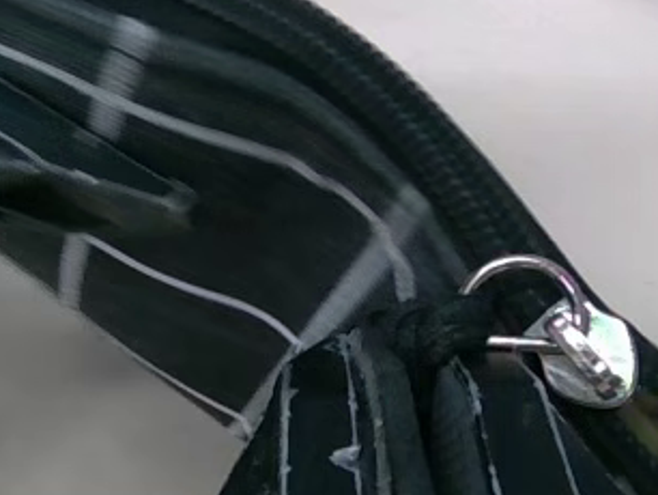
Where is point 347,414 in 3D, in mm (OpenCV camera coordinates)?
(2, 15, 75)

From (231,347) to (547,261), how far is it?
61 mm

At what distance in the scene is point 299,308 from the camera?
0.120m

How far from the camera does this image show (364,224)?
0.107m

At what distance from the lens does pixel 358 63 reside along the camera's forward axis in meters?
0.094

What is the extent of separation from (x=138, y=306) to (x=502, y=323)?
6.9cm

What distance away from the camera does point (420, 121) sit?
0.090 meters

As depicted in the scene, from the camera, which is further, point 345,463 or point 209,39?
point 209,39

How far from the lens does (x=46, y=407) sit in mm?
189

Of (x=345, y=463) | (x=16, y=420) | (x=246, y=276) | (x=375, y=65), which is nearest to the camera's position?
(x=345, y=463)

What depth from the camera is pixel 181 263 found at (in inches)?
4.82

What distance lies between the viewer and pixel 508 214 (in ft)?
0.299

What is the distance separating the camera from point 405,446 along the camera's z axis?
7.2 cm

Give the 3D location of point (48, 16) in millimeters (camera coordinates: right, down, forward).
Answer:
(-36, -29, 107)

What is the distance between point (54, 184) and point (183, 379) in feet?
0.183

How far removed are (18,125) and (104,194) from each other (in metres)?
0.013

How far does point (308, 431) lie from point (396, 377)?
1.2cm

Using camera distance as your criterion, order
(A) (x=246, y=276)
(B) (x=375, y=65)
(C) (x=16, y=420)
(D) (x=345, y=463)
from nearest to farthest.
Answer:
(D) (x=345, y=463) → (B) (x=375, y=65) → (A) (x=246, y=276) → (C) (x=16, y=420)

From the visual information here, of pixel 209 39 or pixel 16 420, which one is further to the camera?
pixel 16 420

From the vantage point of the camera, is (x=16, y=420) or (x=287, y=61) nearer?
(x=287, y=61)

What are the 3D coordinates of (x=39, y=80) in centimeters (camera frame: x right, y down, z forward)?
(-3.7, -2.1, 10.9)

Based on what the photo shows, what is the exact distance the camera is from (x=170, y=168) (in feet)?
0.363
